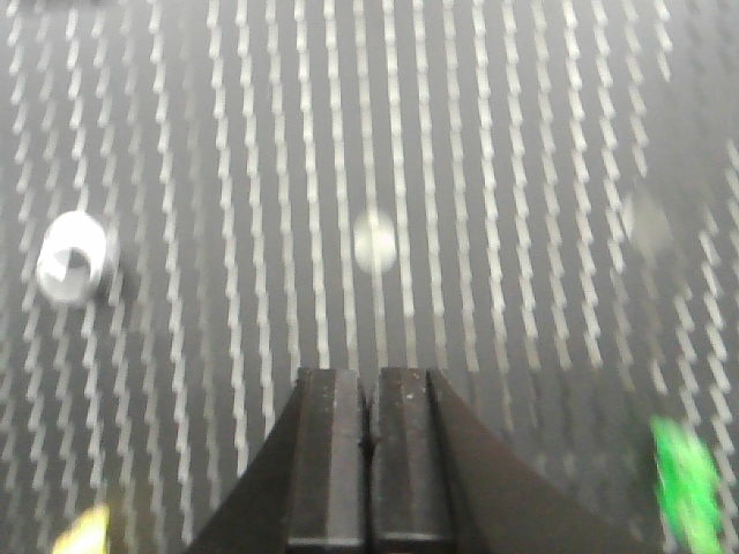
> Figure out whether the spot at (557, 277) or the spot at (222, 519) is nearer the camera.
The spot at (222, 519)
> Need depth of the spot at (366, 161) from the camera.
About 30.6 cm
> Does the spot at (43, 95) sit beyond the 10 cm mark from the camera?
Yes
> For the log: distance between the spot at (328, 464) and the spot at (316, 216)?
About 23.4 cm
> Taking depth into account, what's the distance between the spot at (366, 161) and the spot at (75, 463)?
About 23.2 cm
